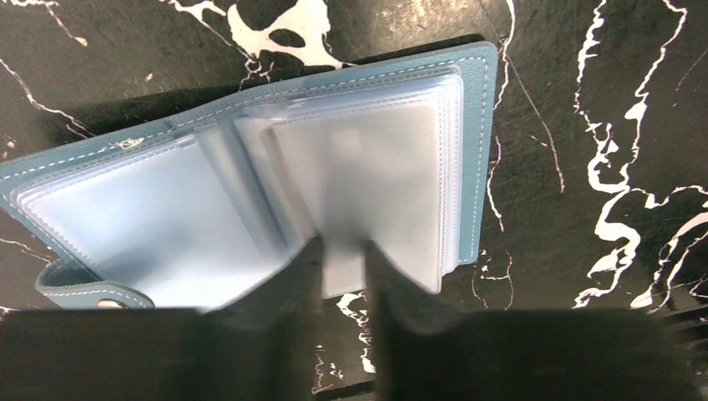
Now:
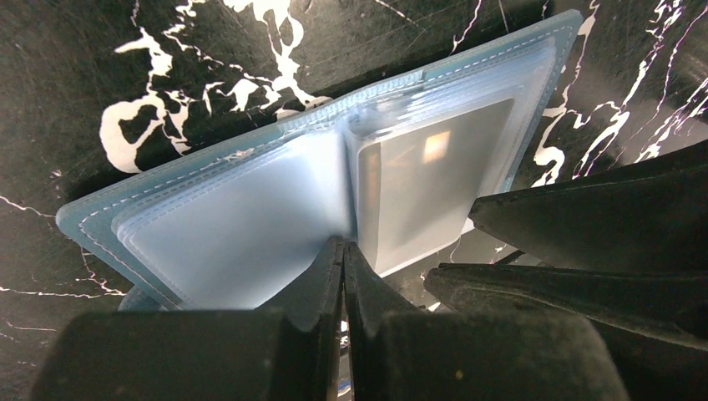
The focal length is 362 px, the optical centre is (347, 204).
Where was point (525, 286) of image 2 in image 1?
moved
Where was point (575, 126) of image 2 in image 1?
[648, 206]
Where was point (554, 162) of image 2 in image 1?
[626, 240]
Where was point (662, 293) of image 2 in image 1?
moved
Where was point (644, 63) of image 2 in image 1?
out of view
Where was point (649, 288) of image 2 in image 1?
moved
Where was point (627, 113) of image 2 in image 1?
out of view
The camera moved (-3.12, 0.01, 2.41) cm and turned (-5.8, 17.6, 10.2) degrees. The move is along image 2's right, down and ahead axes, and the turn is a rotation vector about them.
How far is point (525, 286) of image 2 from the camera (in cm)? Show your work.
Match in image 1: it moved, so can't triangulate
Estimated depth ≈ 10.5 cm
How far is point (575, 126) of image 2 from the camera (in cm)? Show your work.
Match in image 1: (648, 206)
Lens distortion: small
Without the rotation = (648, 206) rotated by (5.8, -17.6, -10.2) degrees = (490, 136)
Disparity in x = 490 - 575 = -85 px
Pixels from centre = 490 - 347 = 143 px
Depth = (focal length · move right - pixels from centre · move ahead) / disparity = (362 · (-3.12) - 143 · 2.41) / (-85) = (-1129.44 - 344.63) / (-85) = -1474.07 / (-85) = 17.3 cm
